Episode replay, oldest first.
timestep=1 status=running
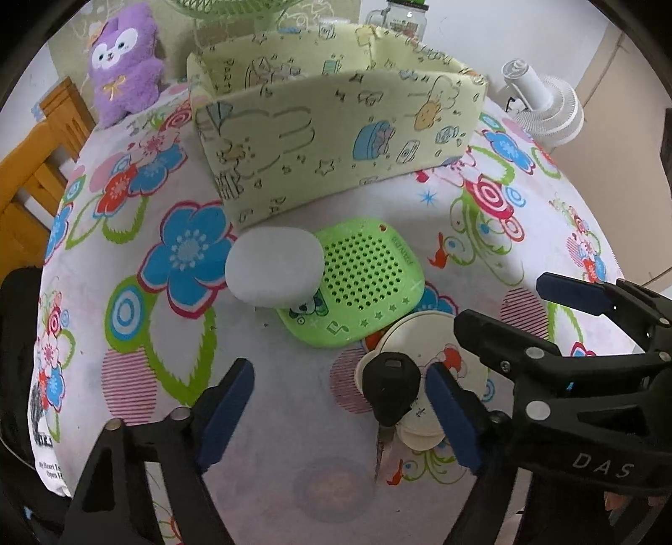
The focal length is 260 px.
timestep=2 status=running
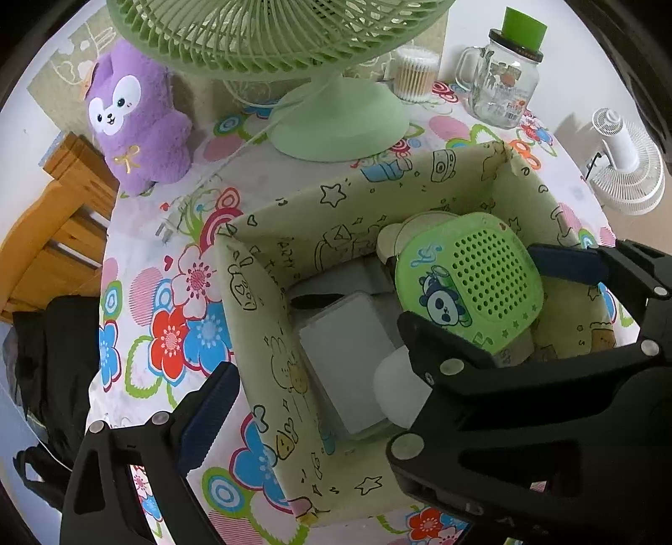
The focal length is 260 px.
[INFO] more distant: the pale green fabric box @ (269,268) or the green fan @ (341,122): the green fan
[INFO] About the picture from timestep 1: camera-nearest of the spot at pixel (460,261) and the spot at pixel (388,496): the spot at pixel (388,496)
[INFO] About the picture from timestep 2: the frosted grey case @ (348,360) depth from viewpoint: 0.152 metres
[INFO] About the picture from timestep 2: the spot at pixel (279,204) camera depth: 0.118 metres
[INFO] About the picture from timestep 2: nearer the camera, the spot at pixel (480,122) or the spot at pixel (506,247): the spot at pixel (506,247)
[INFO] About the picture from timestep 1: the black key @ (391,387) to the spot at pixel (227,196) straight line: 0.137 metres
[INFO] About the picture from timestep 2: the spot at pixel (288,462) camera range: 0.089 metres
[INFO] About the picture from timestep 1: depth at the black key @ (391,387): 0.122 metres
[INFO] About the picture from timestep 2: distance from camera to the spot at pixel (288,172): 0.245 metres
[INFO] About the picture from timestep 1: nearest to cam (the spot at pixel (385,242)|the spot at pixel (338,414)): the spot at pixel (338,414)
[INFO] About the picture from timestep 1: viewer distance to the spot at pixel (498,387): 0.141 metres
